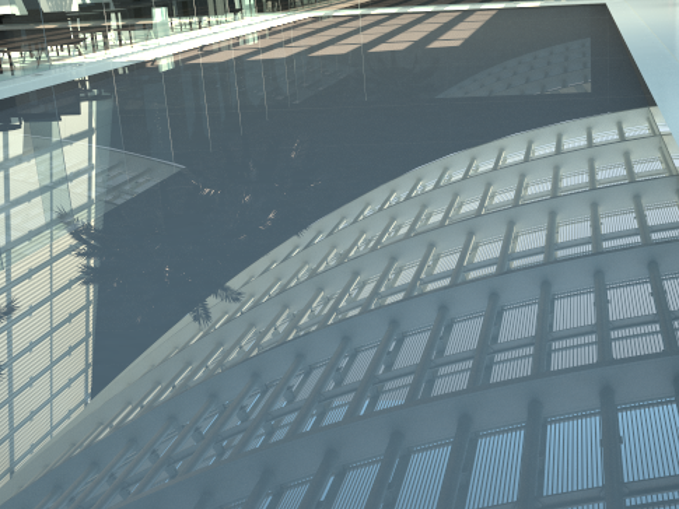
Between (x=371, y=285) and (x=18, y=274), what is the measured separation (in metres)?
2.13

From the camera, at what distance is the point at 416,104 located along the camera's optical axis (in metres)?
14.0

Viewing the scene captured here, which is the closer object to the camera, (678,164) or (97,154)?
(678,164)

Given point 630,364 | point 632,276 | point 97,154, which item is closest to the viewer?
point 630,364

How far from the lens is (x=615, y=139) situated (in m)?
10.6

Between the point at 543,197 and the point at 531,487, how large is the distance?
4729 mm

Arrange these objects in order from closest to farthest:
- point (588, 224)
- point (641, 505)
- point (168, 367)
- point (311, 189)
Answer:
point (641, 505)
point (168, 367)
point (588, 224)
point (311, 189)

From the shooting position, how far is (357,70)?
1866cm

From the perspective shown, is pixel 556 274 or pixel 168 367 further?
pixel 556 274

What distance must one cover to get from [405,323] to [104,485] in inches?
76.6

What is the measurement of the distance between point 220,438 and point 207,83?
14.1m

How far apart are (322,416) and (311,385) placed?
0.36 meters

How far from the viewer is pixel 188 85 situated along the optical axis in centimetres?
1780

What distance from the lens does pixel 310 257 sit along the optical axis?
7.06 m

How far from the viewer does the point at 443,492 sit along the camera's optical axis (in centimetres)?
379

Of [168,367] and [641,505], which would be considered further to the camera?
[168,367]

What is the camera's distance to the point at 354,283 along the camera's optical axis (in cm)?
643

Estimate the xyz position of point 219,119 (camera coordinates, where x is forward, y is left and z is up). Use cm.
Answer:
(1375, 129, 145)

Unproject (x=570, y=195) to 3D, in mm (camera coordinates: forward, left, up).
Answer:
(8325, -1581, 409)

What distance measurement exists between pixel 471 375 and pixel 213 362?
115 centimetres

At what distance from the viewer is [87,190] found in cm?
978

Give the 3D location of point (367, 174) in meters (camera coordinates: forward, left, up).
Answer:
(9.70, -0.23, 0.62)

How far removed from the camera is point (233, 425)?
4.53m
